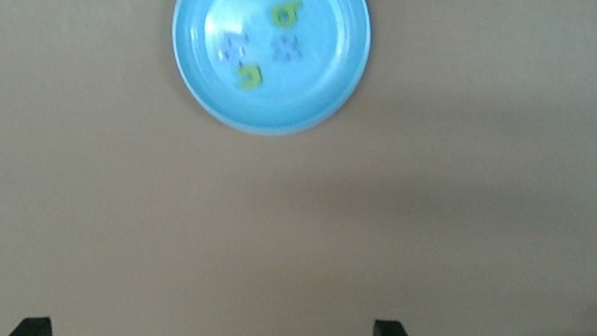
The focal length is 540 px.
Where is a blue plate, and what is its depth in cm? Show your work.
Location: (271, 14)
Endpoints: (174, 32), (369, 32)
Size in the image = 369 - 174 = 195 px
Real size ≈ 19.9 cm
Depth = focal length * real size / size in the image = 540 * 19.9 / 195 = 55.1 cm
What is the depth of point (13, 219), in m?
0.611
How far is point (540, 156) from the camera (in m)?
0.589
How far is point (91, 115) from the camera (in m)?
0.590
